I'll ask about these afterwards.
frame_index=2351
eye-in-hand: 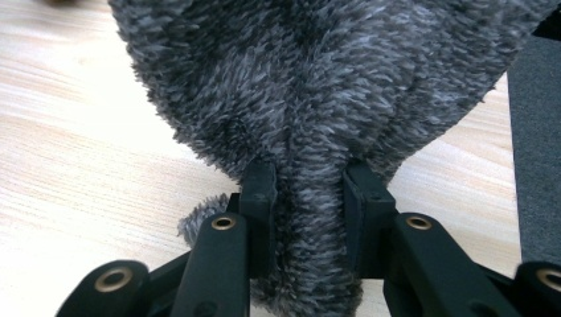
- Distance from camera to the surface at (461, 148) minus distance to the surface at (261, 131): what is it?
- The surface at (461, 148) sits 0.092 m further back.
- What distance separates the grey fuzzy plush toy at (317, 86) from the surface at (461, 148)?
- It comes to 0.147 m.
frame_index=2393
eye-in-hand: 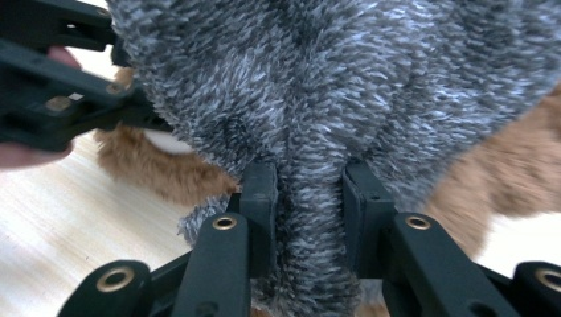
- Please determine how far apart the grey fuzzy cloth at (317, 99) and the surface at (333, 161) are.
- Somewhere around 0.020 m.
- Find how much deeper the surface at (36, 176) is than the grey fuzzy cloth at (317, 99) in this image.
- Roughly 0.143 m.
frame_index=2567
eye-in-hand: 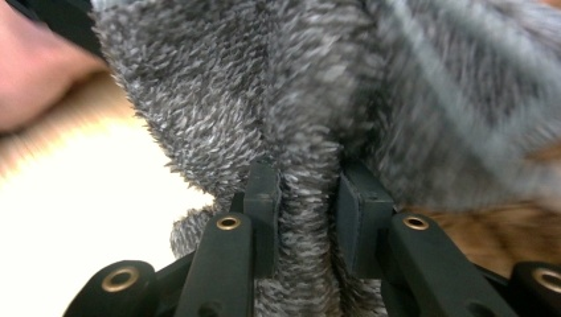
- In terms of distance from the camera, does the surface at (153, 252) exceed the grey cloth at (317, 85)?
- Yes.
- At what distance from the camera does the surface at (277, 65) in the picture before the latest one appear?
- The surface at (277, 65) in the picture before the latest one sits about 0.090 m away.
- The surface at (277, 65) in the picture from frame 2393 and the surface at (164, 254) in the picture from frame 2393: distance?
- It comes to 0.174 m.
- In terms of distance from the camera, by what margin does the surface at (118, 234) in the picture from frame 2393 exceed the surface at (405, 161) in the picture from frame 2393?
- Roughly 0.114 m farther from the camera.
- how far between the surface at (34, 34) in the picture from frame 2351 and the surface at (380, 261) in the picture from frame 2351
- About 0.286 m.
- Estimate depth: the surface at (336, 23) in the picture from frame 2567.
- Roughly 0.082 m from the viewpoint.
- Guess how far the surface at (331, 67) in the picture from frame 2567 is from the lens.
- Approximately 0.082 m.
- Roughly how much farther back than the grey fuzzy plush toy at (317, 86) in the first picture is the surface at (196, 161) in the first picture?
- The surface at (196, 161) in the first picture is 0.093 m farther back.
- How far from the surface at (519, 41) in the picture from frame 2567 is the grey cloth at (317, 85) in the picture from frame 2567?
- They're about 0.052 m apart.
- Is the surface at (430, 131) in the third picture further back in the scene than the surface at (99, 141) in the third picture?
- No.
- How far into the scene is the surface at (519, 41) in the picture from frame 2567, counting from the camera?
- Roughly 0.073 m from the viewpoint.
